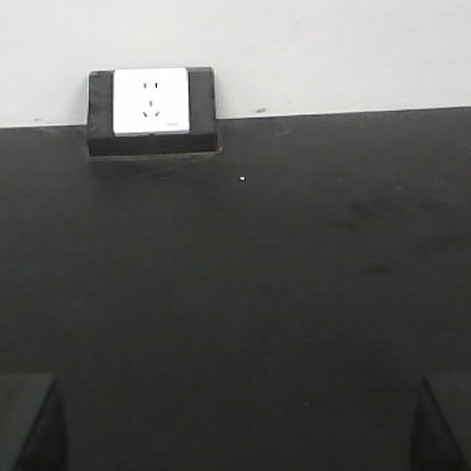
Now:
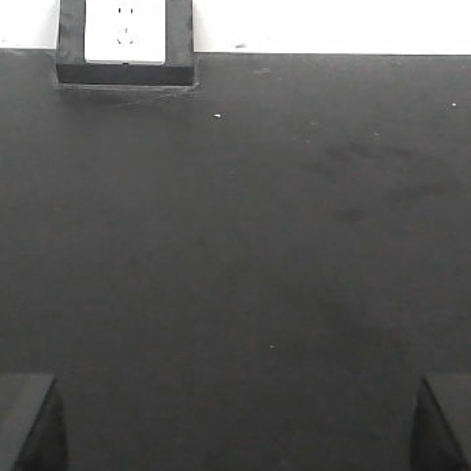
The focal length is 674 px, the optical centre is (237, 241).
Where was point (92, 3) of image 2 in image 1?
[118, 80]
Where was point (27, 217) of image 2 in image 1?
[63, 287]
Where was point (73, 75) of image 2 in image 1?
[103, 148]
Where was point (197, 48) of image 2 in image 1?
[219, 115]
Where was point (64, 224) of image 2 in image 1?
[98, 292]
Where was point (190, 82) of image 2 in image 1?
[214, 148]
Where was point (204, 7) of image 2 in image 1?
[224, 77]
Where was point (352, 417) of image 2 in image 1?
out of view
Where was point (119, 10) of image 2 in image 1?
[144, 85]
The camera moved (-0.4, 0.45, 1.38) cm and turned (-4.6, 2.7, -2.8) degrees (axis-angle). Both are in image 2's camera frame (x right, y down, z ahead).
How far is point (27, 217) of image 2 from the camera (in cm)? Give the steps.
In image 1: (63, 287)
Lens distortion: small
With the camera's turn undone = (63, 287) rotated by (4.6, -2.7, 2.8) degrees = (28, 224)
Disparity in y = 224 - 217 = 7 px, too small to triangulate
Estimated depth ≈ 55.0 cm
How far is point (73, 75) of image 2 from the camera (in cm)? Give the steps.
In image 1: (103, 148)
Lens distortion: small
With the camera's turn undone = (103, 148) rotated by (4.6, -2.7, 2.8) degrees = (74, 83)
Disparity in y = 83 - 75 = 8 px, too small to triangulate
Estimated depth ≈ 72.1 cm
